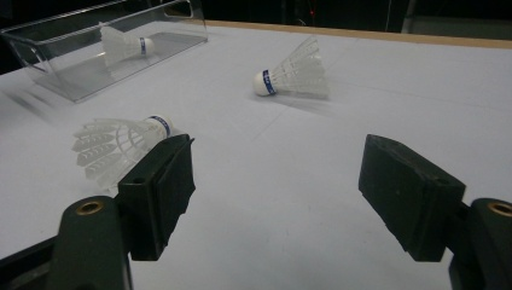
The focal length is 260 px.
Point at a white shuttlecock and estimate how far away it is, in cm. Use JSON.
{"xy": [297, 75], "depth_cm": 25.7}
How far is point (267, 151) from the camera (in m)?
0.217
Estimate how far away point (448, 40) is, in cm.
36.7
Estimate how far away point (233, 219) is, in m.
0.169
